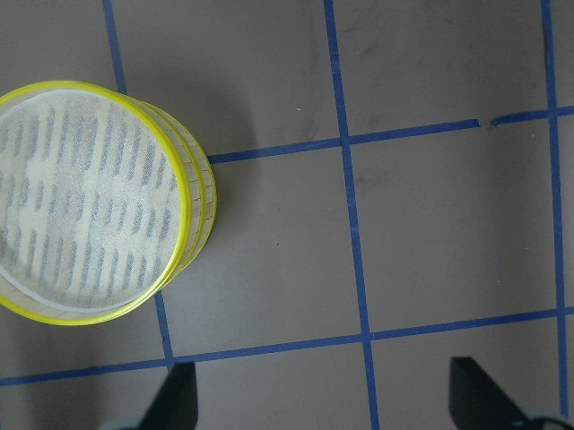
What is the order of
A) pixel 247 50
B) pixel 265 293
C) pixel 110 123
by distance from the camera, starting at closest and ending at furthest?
pixel 110 123, pixel 247 50, pixel 265 293

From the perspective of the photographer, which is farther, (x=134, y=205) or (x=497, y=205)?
(x=497, y=205)

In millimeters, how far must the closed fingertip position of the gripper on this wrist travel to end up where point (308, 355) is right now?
372

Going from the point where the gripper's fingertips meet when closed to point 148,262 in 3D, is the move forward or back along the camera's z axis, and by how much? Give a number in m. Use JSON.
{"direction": "forward", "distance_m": 0.248}

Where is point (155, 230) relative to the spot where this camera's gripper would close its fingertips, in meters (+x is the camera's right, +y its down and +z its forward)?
(-0.144, -0.042, 0.244)

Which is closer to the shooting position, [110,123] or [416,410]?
[110,123]

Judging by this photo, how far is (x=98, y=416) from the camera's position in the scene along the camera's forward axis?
1.729 feet

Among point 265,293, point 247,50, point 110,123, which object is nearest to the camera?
point 110,123

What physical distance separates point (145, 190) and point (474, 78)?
14.75 inches

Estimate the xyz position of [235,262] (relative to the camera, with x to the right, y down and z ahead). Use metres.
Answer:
(-0.068, 0.061, 0.497)

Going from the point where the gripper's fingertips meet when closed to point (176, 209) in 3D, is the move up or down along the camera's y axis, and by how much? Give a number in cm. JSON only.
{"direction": "up", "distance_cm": 6.3}

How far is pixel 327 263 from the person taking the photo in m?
0.496

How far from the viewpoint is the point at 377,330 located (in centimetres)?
50.7

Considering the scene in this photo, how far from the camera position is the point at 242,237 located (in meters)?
0.492

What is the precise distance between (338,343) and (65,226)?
1.094ft

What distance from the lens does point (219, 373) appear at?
20.36 inches

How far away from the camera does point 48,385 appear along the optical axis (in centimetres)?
52.2

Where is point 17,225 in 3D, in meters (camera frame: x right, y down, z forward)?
(-0.269, 0.013, 0.403)

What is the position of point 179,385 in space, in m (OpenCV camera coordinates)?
(-0.034, 0.053, 0.127)

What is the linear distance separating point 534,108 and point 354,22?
0.226 metres

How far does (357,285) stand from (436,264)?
3.83 inches

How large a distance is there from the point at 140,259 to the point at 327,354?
0.837 feet

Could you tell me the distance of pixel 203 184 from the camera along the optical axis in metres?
0.427

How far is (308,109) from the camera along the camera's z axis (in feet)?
1.544

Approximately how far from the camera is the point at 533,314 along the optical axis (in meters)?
0.503

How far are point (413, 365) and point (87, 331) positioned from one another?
406 millimetres

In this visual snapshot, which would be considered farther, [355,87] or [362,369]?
[362,369]
